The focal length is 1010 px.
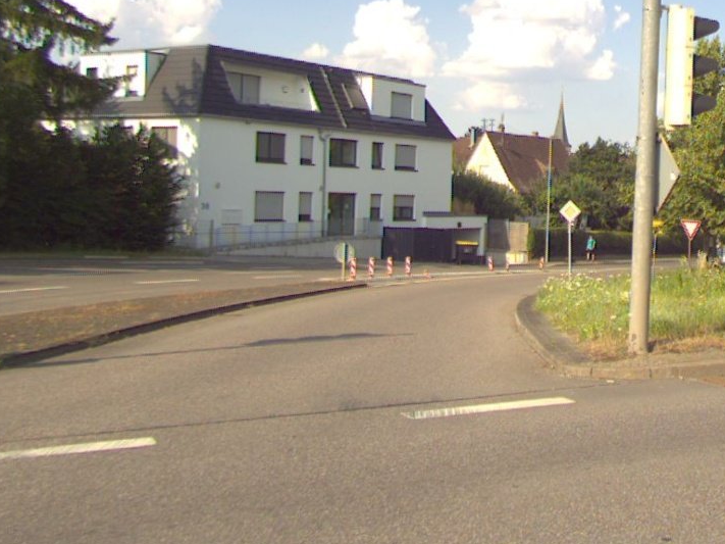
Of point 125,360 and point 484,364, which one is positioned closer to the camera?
point 484,364

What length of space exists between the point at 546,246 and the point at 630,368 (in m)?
58.6

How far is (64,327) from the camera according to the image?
14.6m

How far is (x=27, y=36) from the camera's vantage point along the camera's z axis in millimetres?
42206

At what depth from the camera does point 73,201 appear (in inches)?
1672

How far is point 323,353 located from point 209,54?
139ft

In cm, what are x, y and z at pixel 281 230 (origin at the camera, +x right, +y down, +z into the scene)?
(-391, -213, 5460)

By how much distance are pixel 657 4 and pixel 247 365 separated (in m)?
5.35

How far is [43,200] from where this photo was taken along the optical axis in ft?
135

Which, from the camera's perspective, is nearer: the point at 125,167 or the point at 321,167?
the point at 125,167

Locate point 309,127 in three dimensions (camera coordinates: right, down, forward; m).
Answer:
(-2.60, -7.41, 55.41)

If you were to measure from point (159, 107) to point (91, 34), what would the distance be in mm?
10113

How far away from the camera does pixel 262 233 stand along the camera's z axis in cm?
5364

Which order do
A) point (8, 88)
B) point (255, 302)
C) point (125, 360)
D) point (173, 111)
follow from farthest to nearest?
1. point (173, 111)
2. point (8, 88)
3. point (255, 302)
4. point (125, 360)

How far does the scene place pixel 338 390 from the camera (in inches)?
340

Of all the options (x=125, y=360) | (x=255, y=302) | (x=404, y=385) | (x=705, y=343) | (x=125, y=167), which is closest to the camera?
(x=404, y=385)

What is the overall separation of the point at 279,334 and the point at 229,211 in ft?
123

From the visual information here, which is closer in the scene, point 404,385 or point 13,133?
point 404,385

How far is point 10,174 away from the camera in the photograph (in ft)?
132

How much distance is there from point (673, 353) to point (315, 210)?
47263 mm

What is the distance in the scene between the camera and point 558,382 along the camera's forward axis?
8.75m

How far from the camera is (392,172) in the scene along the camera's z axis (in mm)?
60524

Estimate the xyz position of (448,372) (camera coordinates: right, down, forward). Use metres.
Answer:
(0.83, 0.91, 9.67)
